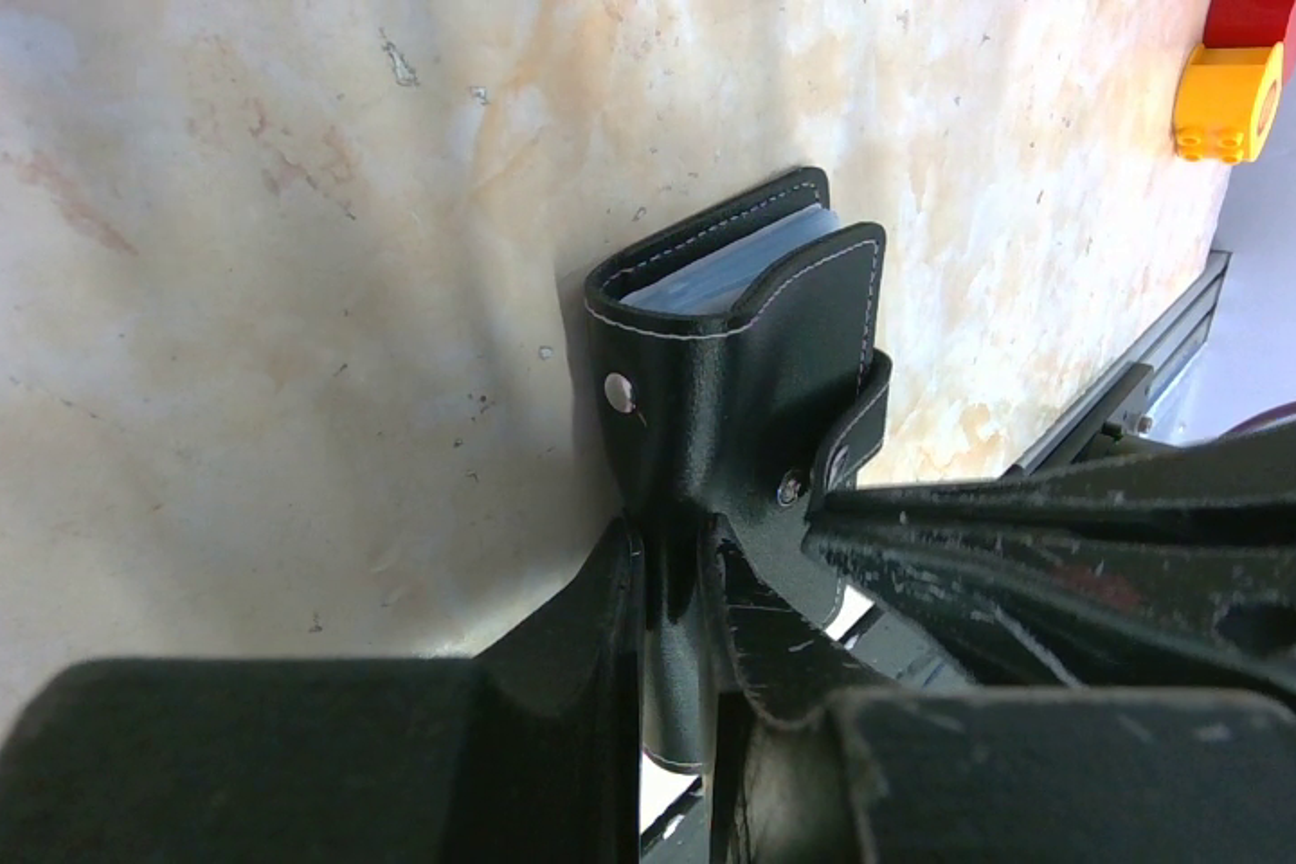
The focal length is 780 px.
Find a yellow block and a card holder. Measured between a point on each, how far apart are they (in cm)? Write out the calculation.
Yellow block: at (1232, 76), depth: about 34.6 cm
Card holder: at (744, 387), depth: about 12.9 cm
Offset across the image: about 28.5 cm
Depth offset = 34.6 - 12.9 = 21.7 cm
Total distance = sqrt(offset across the image^2 + depth offset^2) = sqrt(28.5^2 + 21.7^2) = 35.8 cm
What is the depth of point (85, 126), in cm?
7.4
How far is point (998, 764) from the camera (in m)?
0.03
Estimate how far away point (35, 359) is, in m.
0.08
